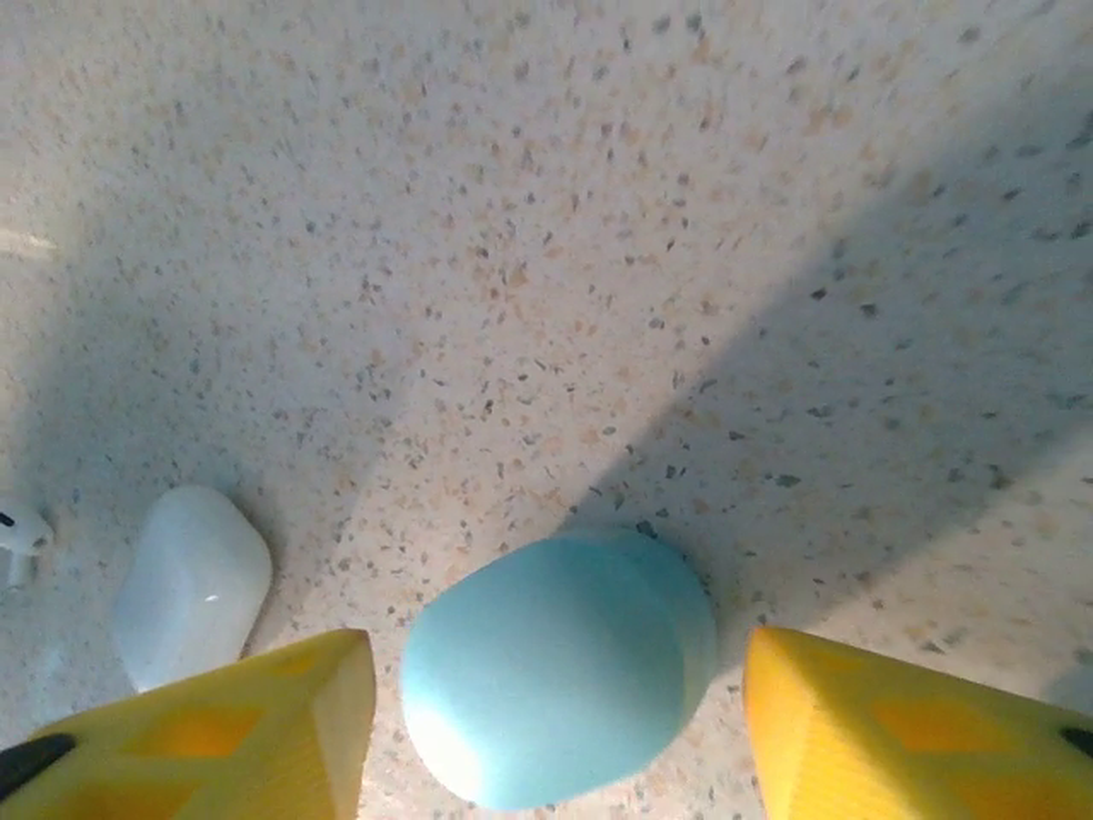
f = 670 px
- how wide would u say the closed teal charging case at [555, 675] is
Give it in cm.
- About 3.9 centimeters
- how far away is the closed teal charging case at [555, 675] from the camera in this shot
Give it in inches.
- About 4.2 inches
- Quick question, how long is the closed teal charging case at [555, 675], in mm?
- About 60 millimeters
